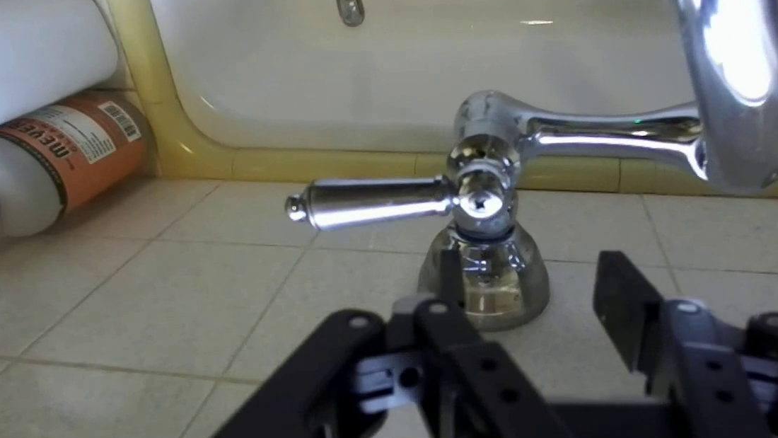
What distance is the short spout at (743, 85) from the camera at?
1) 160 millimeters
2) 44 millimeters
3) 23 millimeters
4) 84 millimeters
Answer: 1
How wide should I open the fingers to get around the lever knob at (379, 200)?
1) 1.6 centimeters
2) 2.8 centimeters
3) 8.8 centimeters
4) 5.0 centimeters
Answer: 1
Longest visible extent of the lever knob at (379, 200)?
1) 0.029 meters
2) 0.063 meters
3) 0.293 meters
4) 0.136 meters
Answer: 2
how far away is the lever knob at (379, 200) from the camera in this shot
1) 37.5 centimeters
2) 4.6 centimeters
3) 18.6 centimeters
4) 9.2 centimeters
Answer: 3
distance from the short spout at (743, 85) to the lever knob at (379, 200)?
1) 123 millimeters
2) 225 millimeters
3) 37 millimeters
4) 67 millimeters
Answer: 1
